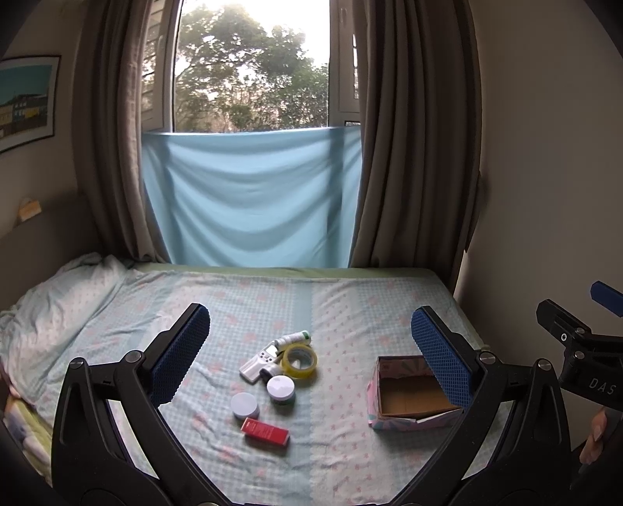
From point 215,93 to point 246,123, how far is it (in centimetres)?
25.3

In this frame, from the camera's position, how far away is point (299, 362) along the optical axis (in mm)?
631

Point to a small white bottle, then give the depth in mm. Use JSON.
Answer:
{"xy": [293, 338], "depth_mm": 674}

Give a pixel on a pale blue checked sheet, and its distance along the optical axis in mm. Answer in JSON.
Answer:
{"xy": [350, 311], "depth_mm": 836}

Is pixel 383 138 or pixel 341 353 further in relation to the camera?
pixel 383 138

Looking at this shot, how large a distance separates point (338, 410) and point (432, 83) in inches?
47.26

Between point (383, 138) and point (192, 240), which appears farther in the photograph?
point (192, 240)

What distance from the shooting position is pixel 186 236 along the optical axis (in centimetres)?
128.6

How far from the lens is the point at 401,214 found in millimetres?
1040

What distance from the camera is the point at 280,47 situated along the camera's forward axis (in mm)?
921

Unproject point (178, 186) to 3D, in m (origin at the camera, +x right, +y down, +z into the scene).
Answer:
(-0.736, -0.288, 1.161)

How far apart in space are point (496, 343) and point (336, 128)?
1.21m

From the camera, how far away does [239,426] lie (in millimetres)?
439

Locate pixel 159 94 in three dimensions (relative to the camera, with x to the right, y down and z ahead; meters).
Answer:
(-0.837, -0.794, 0.951)

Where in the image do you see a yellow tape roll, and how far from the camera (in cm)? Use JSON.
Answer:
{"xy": [299, 360], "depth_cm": 63.7}

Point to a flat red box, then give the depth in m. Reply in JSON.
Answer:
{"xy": [264, 431], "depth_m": 0.409}

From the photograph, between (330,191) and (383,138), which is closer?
(383,138)

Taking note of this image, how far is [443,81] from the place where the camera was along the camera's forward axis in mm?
758

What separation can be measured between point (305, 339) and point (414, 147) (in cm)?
84.2

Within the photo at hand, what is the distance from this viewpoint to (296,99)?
103.7 cm

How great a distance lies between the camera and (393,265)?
1.14 metres
